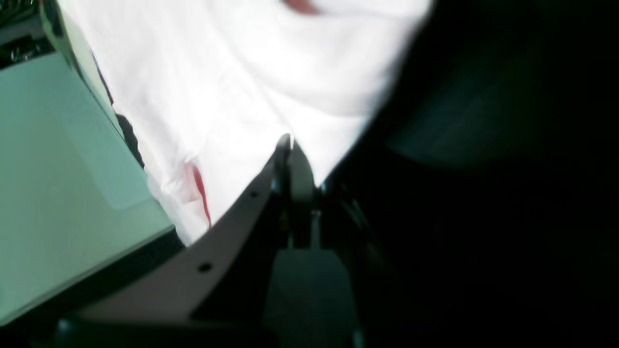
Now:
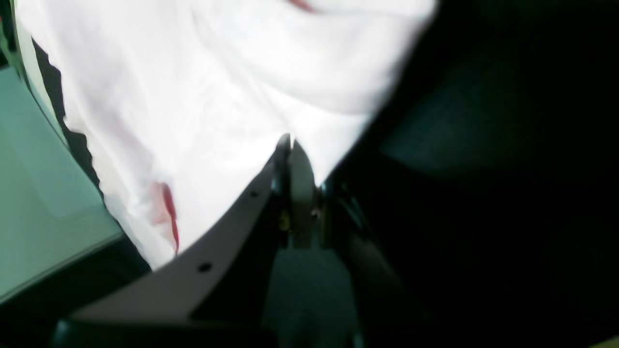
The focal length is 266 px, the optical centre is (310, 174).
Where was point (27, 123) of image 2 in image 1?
[87, 115]
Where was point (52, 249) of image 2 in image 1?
[109, 237]
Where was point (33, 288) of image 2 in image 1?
[92, 274]
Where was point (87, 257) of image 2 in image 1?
[140, 247]
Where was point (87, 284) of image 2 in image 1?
[141, 273]
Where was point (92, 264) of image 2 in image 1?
[145, 253]
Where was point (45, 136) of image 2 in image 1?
[102, 128]
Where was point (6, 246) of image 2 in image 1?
[69, 233]
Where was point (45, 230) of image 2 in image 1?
[103, 219]
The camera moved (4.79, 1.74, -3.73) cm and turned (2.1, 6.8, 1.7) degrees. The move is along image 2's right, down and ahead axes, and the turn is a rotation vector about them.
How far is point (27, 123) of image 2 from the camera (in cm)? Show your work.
Match in image 1: (87, 115)
Lens distortion: small
With the camera's turn undone = (87, 115) rotated by (-2.1, -6.8, -1.7) degrees = (27, 127)
Parallax in y = 127 − 123 = 4 px, too small to triangulate
Depth by eye ≈ 70.0 cm
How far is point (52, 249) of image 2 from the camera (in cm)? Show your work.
Match in image 1: (109, 237)
Lens distortion: small
With the camera's turn undone = (109, 237) rotated by (-2.1, -6.8, -1.7) degrees = (54, 262)
Parallax in y = 262 − 249 = 13 px
Pixels from centre = 262 − 174 = 88 px
Depth = (focal length × move down − pixels from centre × move ahead) / parallax = (266 × 1.74 − 88 × (-3.73)) / 13 = (462.84 − (-328.24)) / 13 = 791.08 / 13 = 60.9 cm
